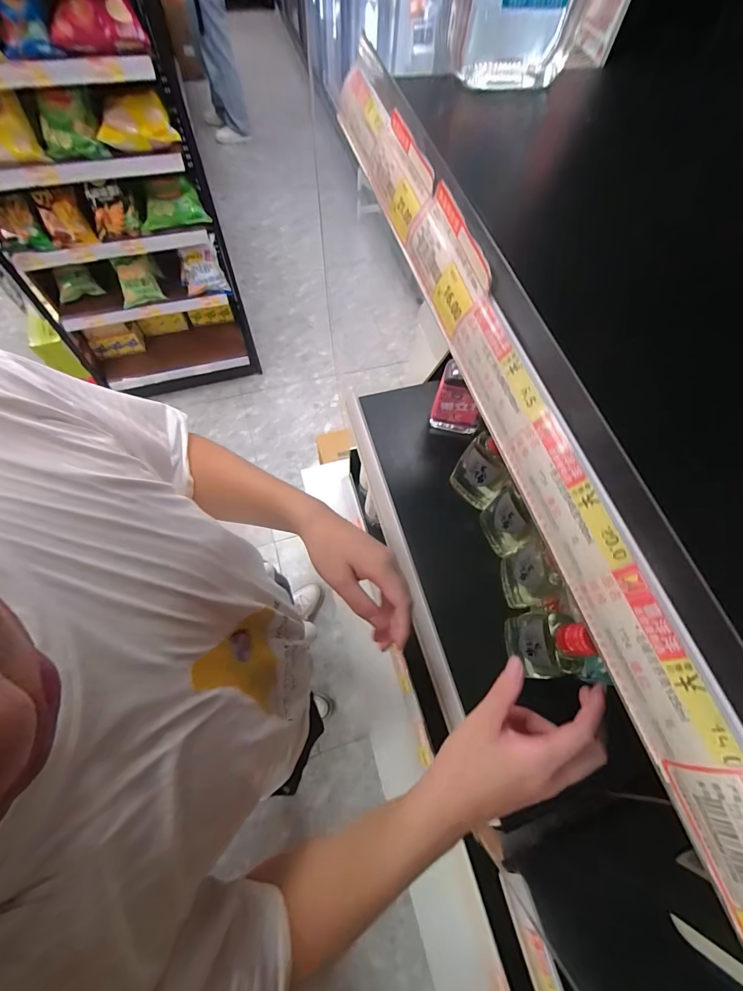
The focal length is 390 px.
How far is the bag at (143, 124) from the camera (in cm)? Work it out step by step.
Edge pixels: (97, 137), (180, 137)
Actual size ≈ 24.2 cm
Size in pixels = 180 - 97 = 83 px
Distance = focal length · actual size / size in pixels = 390 · 24.2 / 83 = 113.7 cm
